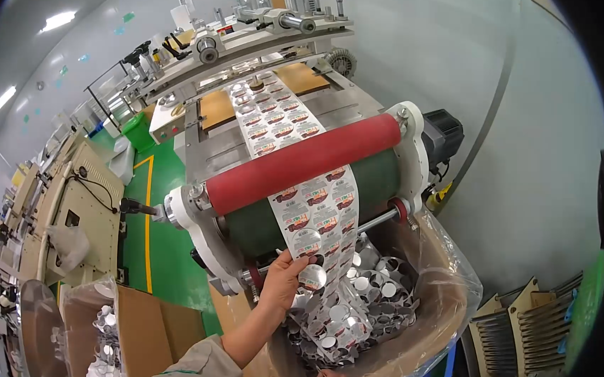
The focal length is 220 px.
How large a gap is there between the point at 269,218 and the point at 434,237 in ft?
1.661

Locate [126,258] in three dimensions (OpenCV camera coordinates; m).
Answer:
(-1.622, 0.641, 1.472)

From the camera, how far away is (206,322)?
1122 mm

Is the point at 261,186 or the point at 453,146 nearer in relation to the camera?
the point at 261,186

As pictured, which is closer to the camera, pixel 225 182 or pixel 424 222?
pixel 225 182

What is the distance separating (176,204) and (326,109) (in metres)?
0.400

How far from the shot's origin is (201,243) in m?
0.354

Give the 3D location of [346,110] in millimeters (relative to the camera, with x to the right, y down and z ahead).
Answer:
(113, -192, 508)

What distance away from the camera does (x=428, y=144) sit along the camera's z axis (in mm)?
504

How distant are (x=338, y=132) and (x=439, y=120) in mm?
379

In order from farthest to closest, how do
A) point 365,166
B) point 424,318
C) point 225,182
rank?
point 424,318
point 365,166
point 225,182

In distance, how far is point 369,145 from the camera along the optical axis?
0.375 meters

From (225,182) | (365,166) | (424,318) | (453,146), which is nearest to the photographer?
(225,182)

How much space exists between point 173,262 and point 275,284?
1621 mm

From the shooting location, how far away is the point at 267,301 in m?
0.323

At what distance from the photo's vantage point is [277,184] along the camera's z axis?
0.367m

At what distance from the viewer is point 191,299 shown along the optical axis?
4.183 ft

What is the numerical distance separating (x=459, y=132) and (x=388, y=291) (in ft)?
2.022

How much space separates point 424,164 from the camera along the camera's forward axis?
0.430 metres

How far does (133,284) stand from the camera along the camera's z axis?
129.9cm

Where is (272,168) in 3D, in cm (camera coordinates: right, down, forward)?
(-4.7, -3.4, 35.6)

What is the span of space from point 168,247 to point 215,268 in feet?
5.261
